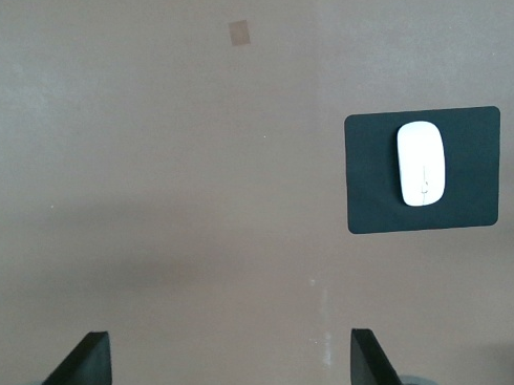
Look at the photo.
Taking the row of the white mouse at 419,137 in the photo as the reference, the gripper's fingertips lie below it.
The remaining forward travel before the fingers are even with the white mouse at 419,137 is 374 millimeters.
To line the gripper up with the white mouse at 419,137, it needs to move 220 millimeters right.
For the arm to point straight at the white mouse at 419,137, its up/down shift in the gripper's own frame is 90 millimeters up.
